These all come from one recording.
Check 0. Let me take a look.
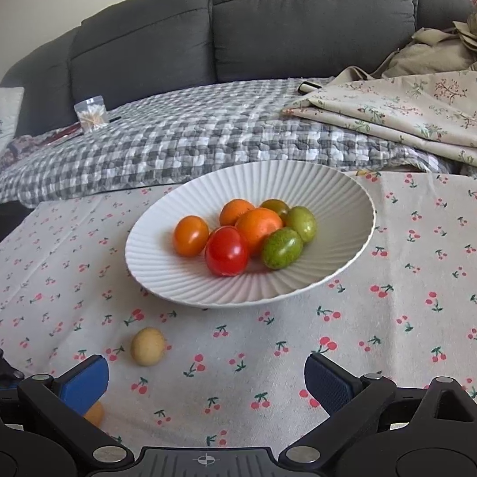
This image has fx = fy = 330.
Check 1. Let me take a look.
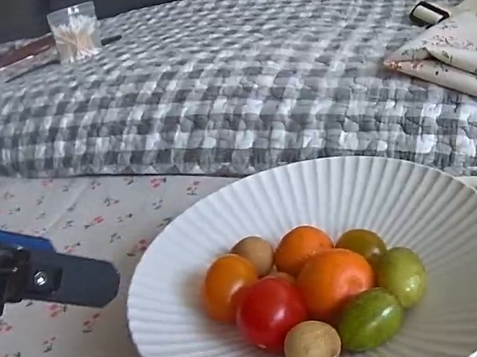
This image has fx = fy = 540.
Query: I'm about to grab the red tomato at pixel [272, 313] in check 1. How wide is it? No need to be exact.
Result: 4 centimeters
